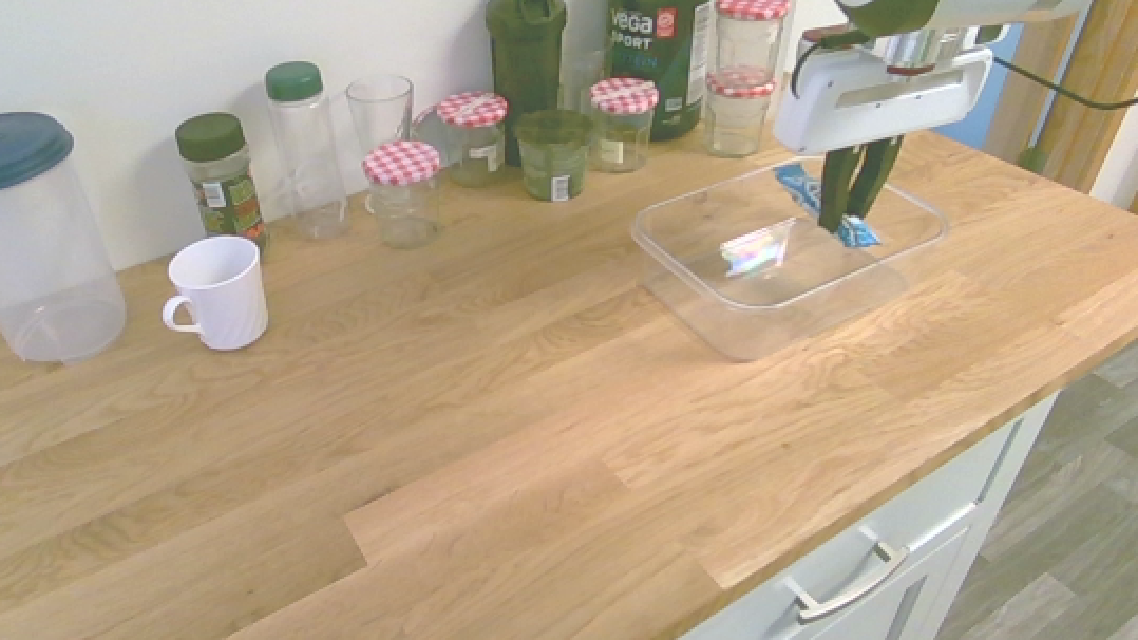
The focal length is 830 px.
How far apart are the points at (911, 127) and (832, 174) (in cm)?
7.1
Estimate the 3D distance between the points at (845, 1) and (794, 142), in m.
0.15
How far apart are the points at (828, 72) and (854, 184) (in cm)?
13.7
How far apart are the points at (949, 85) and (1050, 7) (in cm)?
17.3
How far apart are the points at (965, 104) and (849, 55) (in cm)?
14.9
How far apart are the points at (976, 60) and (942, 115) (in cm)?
5.0
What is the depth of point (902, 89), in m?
0.68
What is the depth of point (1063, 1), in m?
0.53
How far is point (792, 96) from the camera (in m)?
0.66
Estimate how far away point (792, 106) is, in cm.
66.4
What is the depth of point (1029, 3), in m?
0.52
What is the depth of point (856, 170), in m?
0.72
